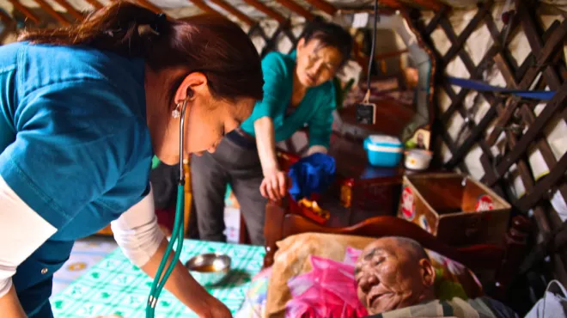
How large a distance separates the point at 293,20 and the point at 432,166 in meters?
1.17

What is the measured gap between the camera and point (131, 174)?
57 centimetres

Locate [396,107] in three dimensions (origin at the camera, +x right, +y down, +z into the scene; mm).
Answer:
(629, -285, 2088)

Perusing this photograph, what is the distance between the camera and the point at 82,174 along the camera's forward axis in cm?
40

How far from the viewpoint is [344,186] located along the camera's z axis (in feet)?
5.98

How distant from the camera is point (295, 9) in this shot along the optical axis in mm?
1982

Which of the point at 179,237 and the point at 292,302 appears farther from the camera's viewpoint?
the point at 292,302

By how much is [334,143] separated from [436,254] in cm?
114

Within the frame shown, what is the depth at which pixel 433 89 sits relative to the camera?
1.97 meters

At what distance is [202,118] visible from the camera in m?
0.56

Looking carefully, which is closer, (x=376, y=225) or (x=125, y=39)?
(x=125, y=39)

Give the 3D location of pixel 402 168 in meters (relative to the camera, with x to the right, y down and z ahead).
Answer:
(0.62, 0.05, 1.95)

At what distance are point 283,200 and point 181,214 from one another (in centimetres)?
57

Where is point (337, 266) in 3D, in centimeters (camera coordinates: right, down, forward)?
(17, 34, 118)

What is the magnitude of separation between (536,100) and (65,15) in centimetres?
261

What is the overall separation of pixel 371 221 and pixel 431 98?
1007mm

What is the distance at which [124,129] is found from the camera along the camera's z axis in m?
0.45

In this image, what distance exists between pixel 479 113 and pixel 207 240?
1454 millimetres

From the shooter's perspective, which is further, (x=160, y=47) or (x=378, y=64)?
(x=378, y=64)

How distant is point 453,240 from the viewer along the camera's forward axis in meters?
1.42

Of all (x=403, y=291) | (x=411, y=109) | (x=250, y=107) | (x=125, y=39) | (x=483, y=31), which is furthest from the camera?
(x=411, y=109)

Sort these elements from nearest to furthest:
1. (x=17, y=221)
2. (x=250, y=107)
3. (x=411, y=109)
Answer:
1. (x=17, y=221)
2. (x=250, y=107)
3. (x=411, y=109)

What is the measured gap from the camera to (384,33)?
6.75 ft
